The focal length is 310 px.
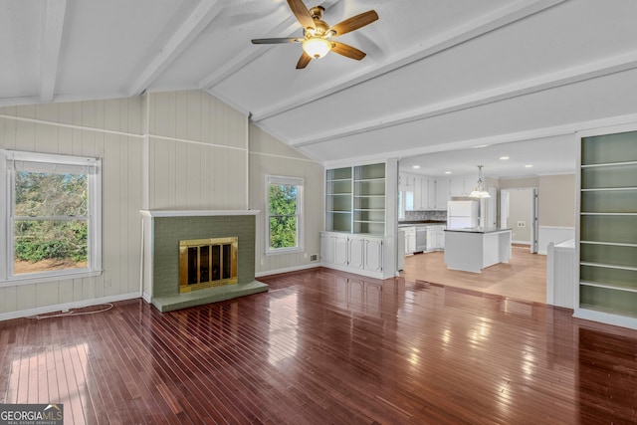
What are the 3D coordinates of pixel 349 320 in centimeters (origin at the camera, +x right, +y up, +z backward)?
(39, -136, -388)

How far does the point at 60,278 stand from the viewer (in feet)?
13.7

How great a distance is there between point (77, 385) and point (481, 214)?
10296 mm

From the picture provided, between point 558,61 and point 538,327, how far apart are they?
9.73ft

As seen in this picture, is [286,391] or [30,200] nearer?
[286,391]

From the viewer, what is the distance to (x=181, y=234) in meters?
4.77

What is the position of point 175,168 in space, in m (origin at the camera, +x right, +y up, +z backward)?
(-2.26, 0.69, -4.89)

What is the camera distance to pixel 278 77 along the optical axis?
14.4 ft

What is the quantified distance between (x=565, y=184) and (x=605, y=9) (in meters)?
8.04

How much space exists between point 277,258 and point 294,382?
4088 mm

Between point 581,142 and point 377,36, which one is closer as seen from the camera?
point 377,36

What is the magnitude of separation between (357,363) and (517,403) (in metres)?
1.23

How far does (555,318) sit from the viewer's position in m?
4.00

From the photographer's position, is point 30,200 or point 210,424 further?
point 30,200

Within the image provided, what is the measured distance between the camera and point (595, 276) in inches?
160

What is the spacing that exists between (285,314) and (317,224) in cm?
335

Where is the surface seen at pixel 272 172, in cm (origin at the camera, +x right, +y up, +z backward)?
(-97, 83, -644)

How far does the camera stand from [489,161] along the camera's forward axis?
283 inches

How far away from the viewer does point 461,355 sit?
9.76 feet

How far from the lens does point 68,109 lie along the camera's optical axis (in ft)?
13.6

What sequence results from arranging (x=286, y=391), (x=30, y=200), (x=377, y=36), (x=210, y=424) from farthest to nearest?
(x=30, y=200) > (x=377, y=36) > (x=286, y=391) > (x=210, y=424)

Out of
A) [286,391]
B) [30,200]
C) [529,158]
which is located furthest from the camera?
[529,158]

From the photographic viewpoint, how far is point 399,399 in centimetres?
229
